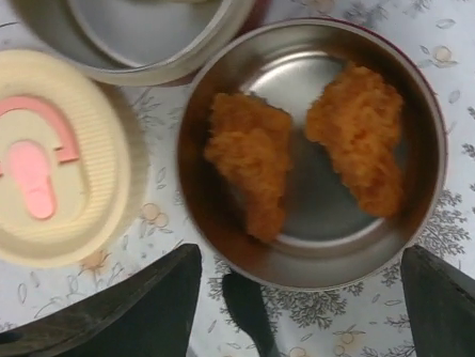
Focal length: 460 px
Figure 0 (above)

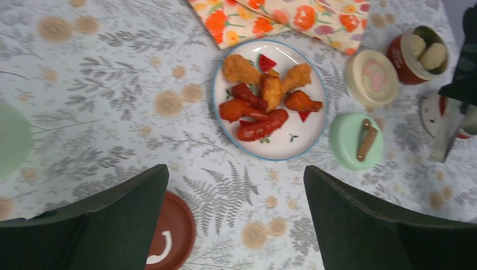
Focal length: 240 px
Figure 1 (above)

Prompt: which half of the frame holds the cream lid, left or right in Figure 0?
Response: left

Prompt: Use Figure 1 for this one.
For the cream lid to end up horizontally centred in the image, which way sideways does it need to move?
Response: left

